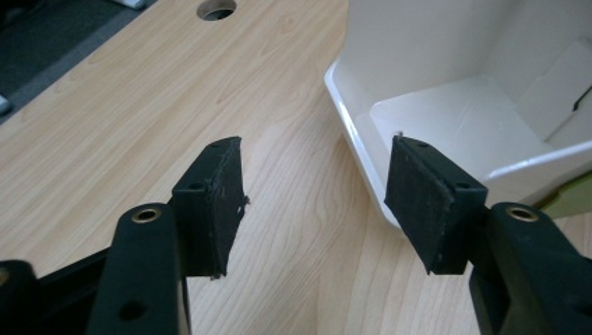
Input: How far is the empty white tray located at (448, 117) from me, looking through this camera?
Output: Approx. 26.6 centimetres.
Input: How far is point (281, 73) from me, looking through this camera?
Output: Approx. 31.3 centimetres.
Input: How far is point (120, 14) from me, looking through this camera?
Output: Approx. 172.7 centimetres.
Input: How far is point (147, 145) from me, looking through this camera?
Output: Approx. 27.9 centimetres.
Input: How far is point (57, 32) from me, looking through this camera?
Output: Approx. 169.0 centimetres.
